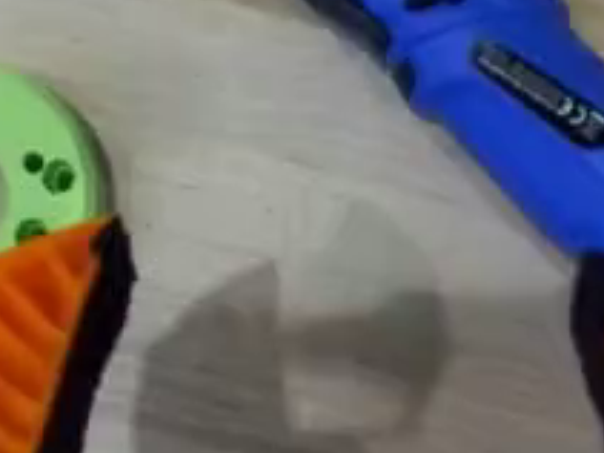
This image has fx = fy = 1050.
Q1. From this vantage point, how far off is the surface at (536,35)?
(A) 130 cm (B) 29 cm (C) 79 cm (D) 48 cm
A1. B

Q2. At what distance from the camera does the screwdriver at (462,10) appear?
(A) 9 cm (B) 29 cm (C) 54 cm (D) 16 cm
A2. B

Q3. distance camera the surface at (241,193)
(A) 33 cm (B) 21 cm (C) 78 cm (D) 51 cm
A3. A

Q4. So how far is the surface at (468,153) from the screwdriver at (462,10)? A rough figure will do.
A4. 4 cm

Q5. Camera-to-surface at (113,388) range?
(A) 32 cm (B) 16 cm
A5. A

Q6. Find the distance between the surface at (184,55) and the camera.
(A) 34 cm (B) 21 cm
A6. A

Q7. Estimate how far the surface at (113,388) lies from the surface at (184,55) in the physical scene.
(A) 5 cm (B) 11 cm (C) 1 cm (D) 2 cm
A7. B

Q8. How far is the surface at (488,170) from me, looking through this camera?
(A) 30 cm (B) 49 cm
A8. A

